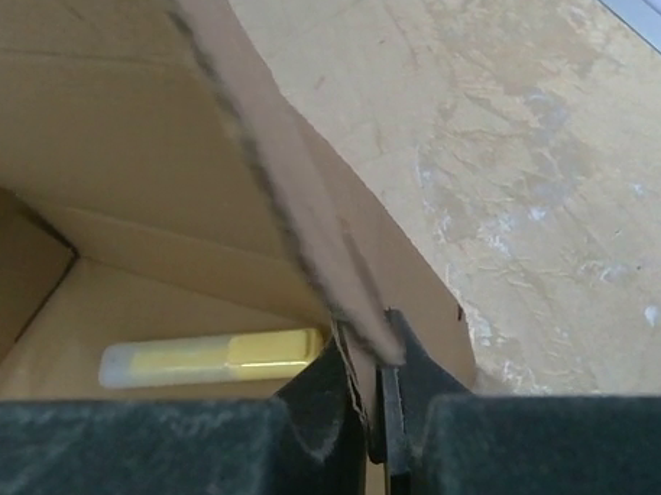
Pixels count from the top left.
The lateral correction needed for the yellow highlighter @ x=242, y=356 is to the left.
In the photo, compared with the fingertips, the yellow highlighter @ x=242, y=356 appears lower.
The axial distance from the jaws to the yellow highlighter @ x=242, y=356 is 6.9 cm.
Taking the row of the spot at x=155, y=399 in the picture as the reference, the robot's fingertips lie above it.
